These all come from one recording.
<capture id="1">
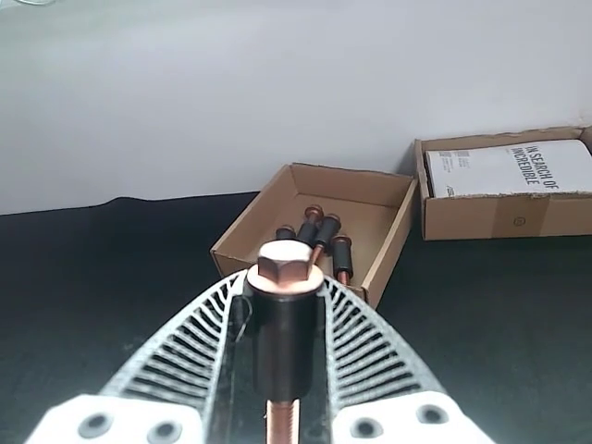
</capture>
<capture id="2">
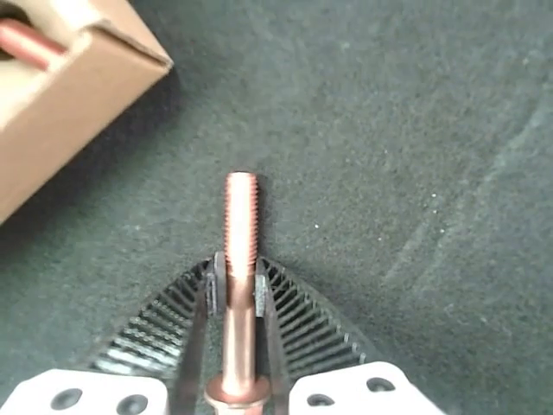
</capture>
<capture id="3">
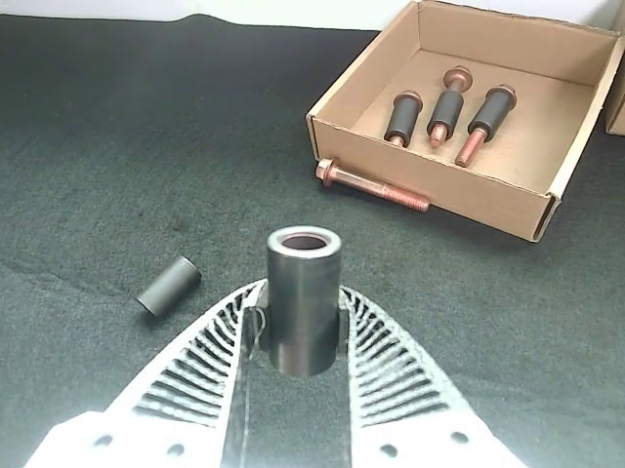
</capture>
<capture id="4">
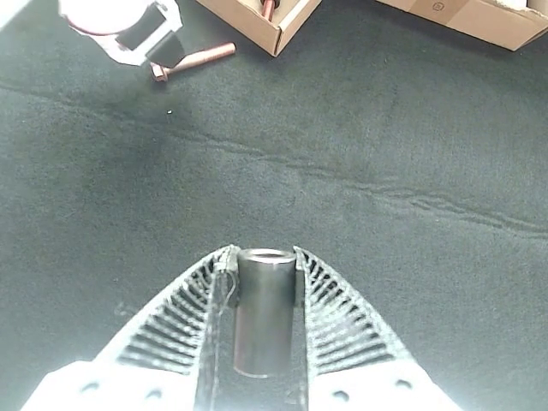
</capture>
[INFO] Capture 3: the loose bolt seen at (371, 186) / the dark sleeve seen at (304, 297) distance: 0.20 m.
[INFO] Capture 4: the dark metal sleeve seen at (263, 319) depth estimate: 0.13 m.
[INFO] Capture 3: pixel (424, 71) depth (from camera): 0.36 m.
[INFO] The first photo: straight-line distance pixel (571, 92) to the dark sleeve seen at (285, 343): 0.44 m.
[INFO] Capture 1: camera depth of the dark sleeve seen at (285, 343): 0.12 m.
